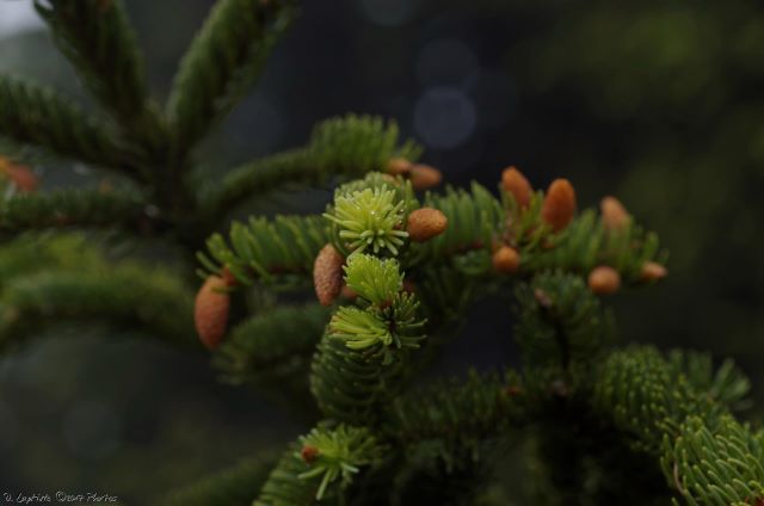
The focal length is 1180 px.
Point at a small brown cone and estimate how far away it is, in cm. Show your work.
Location: (211, 312)
Edges: (209, 349), (214, 276)
Size in the image = sqrt((214 - 209)**2 + (349 - 276)**2) = 73 px
Physical size ~ 2.2 cm
Distance = focal length * physical size / size in the image = 1180 * 2.2 / 73 = 35.6 cm
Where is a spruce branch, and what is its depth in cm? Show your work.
Location: (318, 158)
Edges: (205, 198), (399, 134)
Size in the image = sqrt((399 - 205)**2 + (198 - 134)**2) = 204 px
Physical size ~ 7.1 cm
Distance = focal length * physical size / size in the image = 1180 * 7.1 / 204 = 41.1 cm
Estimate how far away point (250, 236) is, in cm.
34.6
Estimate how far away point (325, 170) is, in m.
0.412
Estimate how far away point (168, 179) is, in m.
0.443
